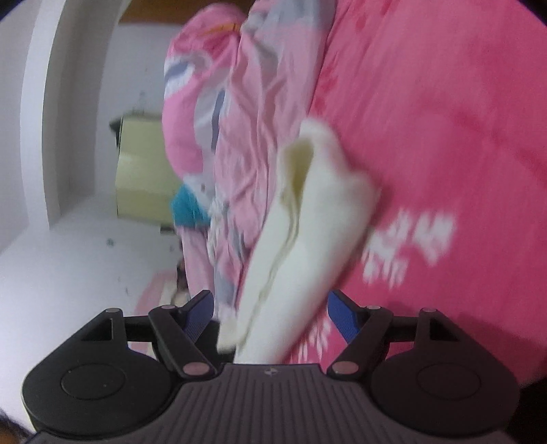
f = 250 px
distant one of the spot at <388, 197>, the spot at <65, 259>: The spot at <65, 259>
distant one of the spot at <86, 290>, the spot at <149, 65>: The spot at <149, 65>
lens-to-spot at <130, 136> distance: 2.0m
